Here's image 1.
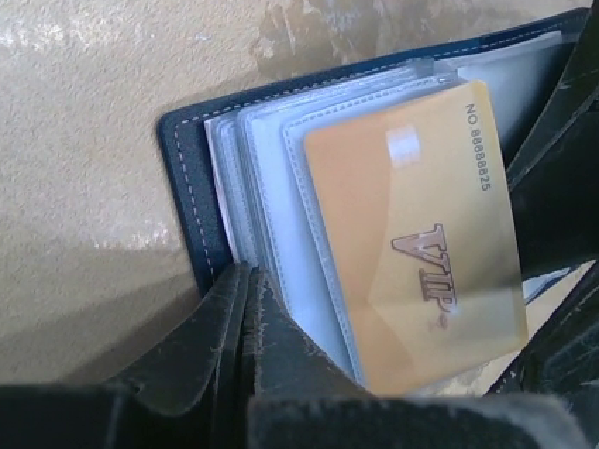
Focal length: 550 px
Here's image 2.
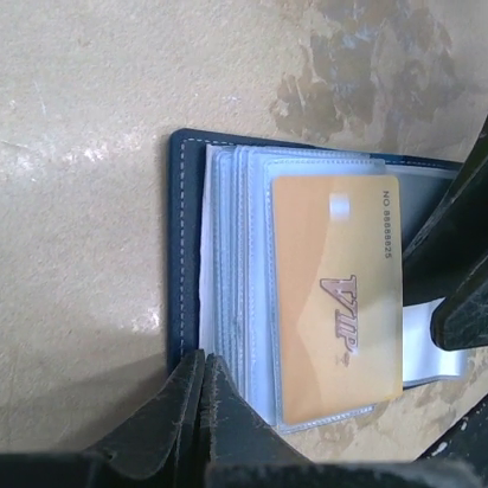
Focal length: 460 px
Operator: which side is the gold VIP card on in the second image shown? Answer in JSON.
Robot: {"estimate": "right"}
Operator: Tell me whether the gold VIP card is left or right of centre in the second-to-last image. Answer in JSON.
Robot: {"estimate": "right"}
